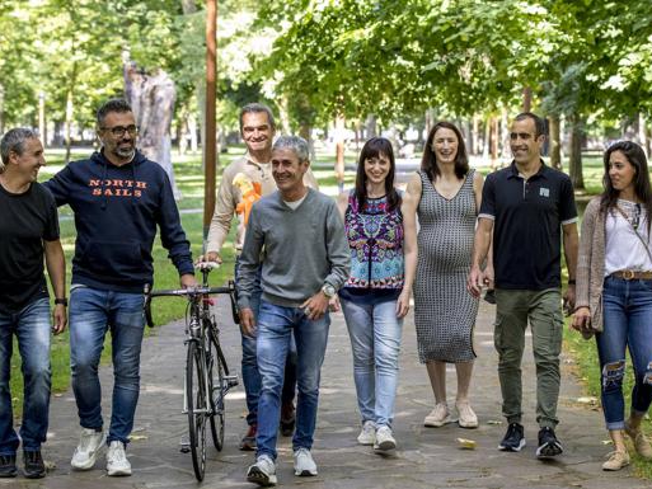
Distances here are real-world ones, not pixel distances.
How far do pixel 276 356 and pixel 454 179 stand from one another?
6.38 ft

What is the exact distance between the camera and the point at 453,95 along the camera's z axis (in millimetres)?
20908

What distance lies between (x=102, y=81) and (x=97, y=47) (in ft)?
93.4

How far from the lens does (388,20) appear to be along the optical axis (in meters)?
18.5

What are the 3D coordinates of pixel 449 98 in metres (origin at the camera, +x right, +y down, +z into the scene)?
(1.89, -2.24, 21.16)

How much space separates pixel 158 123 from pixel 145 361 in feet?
78.8

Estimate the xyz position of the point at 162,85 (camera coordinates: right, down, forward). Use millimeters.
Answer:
(-4170, -4040, 35090)

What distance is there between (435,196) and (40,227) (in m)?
2.54

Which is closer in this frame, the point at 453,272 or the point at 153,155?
the point at 453,272

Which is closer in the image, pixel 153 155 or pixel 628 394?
pixel 628 394

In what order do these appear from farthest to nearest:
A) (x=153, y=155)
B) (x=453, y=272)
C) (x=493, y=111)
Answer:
1. (x=153, y=155)
2. (x=493, y=111)
3. (x=453, y=272)

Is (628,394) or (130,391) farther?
(628,394)

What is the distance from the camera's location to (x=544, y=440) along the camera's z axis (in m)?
7.70

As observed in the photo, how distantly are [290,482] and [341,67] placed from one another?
1223cm

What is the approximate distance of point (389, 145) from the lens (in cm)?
811

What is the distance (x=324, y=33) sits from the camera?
19.3 m

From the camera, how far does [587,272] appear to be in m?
7.47

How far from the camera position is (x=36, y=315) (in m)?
7.33

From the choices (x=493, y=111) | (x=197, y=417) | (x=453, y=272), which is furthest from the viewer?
(x=493, y=111)

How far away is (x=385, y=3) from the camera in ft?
61.2

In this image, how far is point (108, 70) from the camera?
2449 inches

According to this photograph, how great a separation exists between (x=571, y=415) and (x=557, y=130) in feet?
131

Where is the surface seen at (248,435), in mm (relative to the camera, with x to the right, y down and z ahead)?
(-456, 1120, 8114)
